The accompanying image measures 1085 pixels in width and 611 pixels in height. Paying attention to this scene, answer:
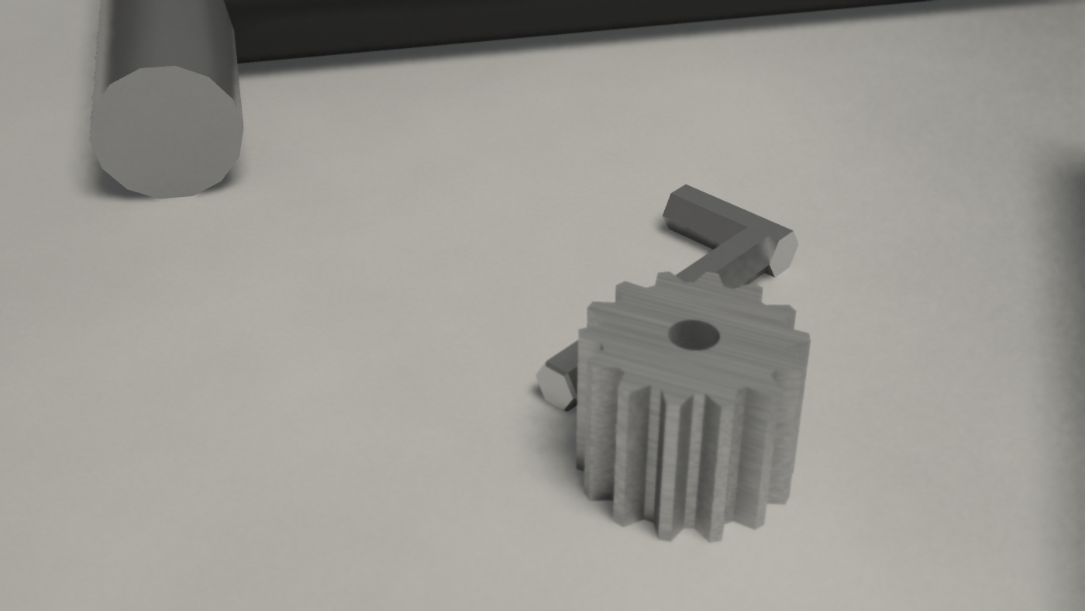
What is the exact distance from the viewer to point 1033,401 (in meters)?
0.224

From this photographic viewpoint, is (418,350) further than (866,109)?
No

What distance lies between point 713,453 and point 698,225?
73 mm

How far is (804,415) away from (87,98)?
0.551 feet

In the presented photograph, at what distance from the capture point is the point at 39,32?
0.331 m

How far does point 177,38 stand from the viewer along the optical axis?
268mm

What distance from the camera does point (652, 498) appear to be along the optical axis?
0.200 metres

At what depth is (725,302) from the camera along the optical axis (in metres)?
0.204

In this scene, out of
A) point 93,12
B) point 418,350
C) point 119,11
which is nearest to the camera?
point 418,350

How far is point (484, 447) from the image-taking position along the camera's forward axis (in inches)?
8.47

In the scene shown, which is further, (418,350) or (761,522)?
(418,350)

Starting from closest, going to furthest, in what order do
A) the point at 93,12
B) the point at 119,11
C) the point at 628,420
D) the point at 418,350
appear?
1. the point at 628,420
2. the point at 418,350
3. the point at 119,11
4. the point at 93,12

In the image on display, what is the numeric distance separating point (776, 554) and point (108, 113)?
0.465ft

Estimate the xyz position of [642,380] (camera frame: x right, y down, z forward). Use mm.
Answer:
(13, 10, 190)

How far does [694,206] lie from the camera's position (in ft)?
0.841

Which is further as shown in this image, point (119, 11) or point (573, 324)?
point (119, 11)

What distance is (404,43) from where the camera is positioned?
31.5cm

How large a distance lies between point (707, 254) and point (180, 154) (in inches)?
3.85

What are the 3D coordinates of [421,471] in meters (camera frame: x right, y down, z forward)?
(-0.017, 0.024, 0.211)

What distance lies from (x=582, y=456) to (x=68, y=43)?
0.180 metres

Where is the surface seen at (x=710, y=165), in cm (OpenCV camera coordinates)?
(3.2, -2.7, 28.2)

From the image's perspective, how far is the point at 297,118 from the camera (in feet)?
0.978

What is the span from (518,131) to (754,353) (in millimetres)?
112
